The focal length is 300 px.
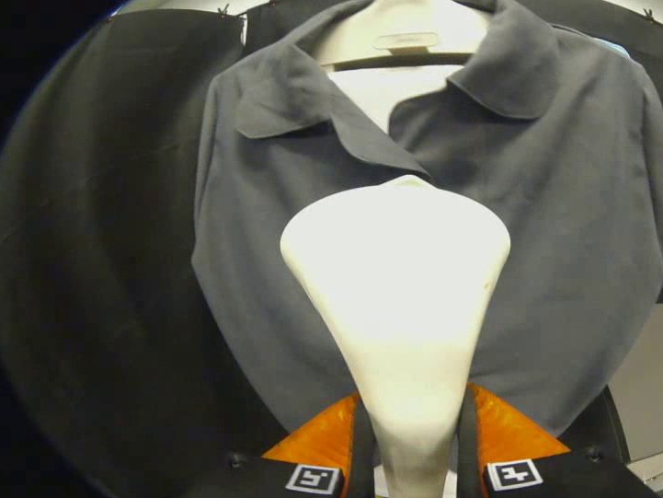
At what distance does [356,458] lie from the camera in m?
0.08

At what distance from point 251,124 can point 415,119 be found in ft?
0.51

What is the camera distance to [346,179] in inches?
9.43

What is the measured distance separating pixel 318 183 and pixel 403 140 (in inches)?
3.19

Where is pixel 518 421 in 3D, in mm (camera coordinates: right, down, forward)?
(67, 79, 80)

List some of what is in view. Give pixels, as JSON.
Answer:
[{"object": "cream hanger", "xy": [404, 27]}, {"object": "dark grey collared shirt", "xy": [574, 202]}, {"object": "cream garment steamer", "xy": [399, 294]}]

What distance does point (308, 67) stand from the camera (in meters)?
0.21

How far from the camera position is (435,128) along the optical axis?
200 mm

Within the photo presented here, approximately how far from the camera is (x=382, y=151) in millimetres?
211

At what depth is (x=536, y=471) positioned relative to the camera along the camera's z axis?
1.73 inches

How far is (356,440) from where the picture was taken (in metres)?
0.09

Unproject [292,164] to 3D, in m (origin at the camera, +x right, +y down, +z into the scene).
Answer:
(-0.038, -0.085, 0.254)

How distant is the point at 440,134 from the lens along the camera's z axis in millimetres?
199
